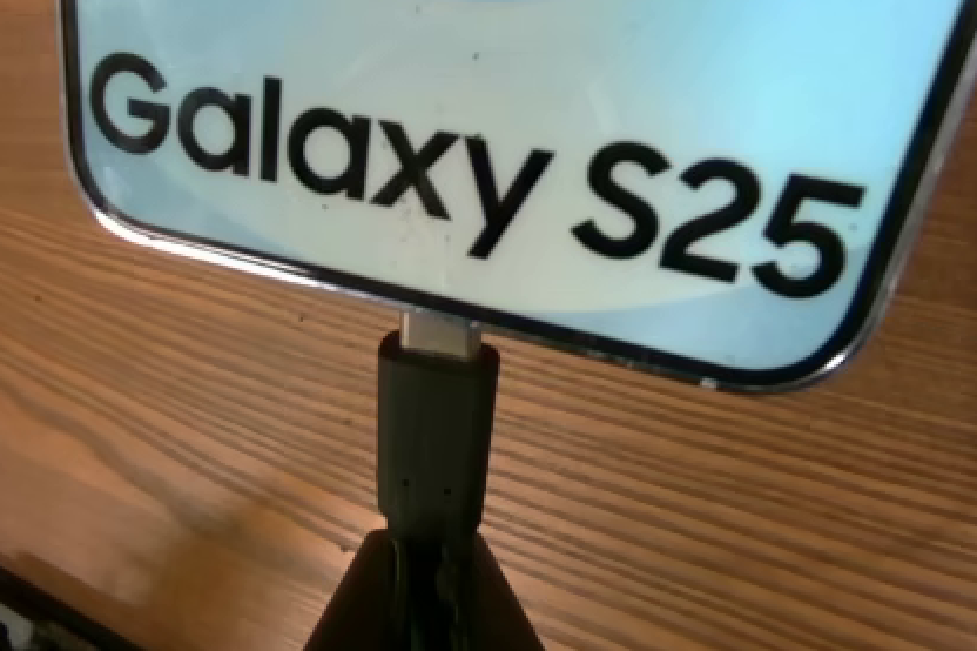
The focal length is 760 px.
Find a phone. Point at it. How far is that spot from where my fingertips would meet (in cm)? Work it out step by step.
Where the fingertips would meet: at (425, 567), depth ≈ 9.5 cm
Phone: at (536, 99), depth ≈ 5.7 cm
Forward = object depth - fingertip depth = 5.7 - 9.5 = -3.8 cm
Right of the fingertips ≈ 0.8 cm
Down from the fingertips ≈ -4.9 cm
Distance = sqrt(forward^2 + right^2 + down^2) = sqrt((-3.8)^2 + 0.8^2 + (-4.9)^2) = 6.3 cm
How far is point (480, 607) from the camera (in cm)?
7.1
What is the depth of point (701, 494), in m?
0.278
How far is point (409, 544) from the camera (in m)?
0.087
